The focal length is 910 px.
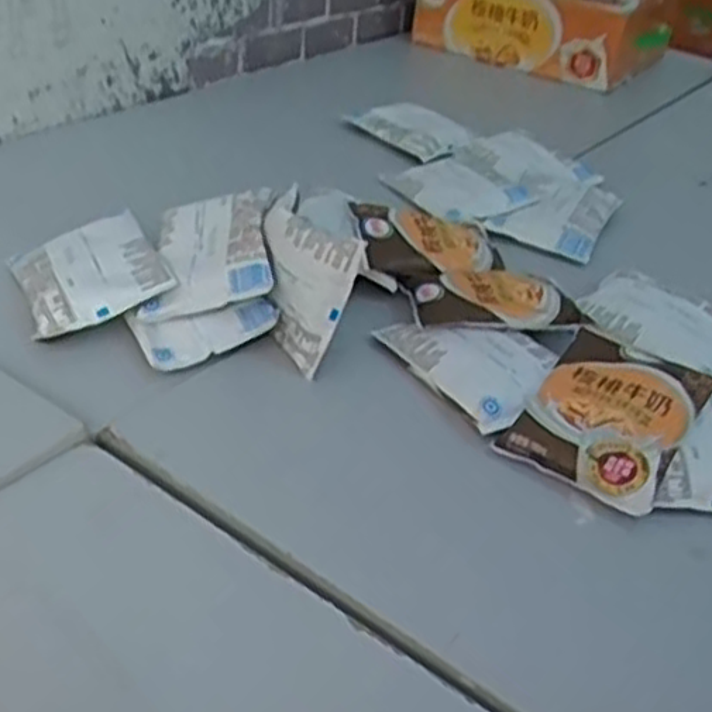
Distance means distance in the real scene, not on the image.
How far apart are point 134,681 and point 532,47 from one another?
1024 millimetres

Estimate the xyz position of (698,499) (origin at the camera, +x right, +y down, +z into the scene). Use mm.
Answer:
(199, 84, 526)

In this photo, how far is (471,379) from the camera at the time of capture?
23.28 inches

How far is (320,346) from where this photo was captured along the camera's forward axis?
1.967ft

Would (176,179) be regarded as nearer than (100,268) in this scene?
No

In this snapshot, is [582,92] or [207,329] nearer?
[207,329]

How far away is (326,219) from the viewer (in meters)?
0.707

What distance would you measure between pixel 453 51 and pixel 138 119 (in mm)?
493

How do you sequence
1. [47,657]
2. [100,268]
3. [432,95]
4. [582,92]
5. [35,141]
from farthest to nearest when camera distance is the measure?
1. [432,95]
2. [582,92]
3. [35,141]
4. [100,268]
5. [47,657]

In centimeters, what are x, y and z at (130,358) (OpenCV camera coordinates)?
(-14.8, 0.2, 60.3)

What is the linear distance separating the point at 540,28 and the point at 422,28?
0.607ft

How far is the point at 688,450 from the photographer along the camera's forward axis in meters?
0.539

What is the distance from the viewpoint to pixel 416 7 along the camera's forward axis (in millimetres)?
1288

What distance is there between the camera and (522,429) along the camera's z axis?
1.819 feet

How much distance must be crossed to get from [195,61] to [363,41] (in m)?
0.319

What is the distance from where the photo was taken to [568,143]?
1.255 metres

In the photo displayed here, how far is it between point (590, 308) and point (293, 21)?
0.662 m

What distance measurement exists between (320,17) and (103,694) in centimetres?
98.7

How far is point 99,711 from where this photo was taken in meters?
0.403

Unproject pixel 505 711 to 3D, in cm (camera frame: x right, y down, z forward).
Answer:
(6.8, 16.0, 41.5)

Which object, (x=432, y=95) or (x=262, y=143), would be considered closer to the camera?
(x=262, y=143)

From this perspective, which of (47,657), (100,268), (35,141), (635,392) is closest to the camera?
(47,657)

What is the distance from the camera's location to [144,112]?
1.013 m
